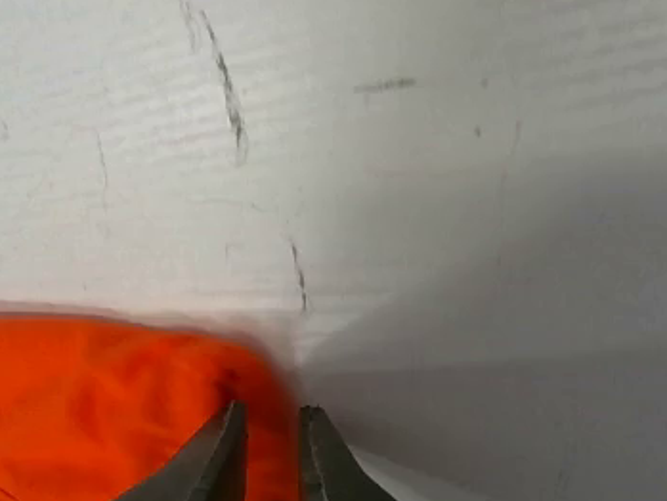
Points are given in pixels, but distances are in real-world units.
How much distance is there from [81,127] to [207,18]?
0.141ft

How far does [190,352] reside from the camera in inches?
6.31

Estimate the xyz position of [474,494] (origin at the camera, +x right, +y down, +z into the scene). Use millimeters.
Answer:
(26, 45, 134)

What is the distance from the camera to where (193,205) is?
0.499 feet

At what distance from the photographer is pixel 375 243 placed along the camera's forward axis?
0.434ft

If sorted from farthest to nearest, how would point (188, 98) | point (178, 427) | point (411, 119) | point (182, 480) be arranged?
point (178, 427)
point (188, 98)
point (411, 119)
point (182, 480)

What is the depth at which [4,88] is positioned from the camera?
0.171 m

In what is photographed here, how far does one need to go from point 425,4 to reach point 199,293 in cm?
7.5

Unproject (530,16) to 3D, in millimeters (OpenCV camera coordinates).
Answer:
(27, -32, 108)

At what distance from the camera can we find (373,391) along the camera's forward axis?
0.461 ft

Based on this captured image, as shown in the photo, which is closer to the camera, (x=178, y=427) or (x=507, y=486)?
(x=507, y=486)

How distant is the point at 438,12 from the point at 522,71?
1.5 cm

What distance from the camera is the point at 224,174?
0.146 m

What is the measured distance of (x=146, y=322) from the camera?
17.0 centimetres

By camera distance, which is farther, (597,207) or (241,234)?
(241,234)

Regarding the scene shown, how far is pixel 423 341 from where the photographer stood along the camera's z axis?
132mm

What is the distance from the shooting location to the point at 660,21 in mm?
100

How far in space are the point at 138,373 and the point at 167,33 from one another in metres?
0.076

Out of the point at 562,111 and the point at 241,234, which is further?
the point at 241,234

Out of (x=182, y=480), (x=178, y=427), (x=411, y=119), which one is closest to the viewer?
(x=182, y=480)

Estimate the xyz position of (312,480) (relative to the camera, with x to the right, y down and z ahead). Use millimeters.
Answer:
(-3, 32, 102)

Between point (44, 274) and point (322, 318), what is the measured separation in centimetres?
8.2
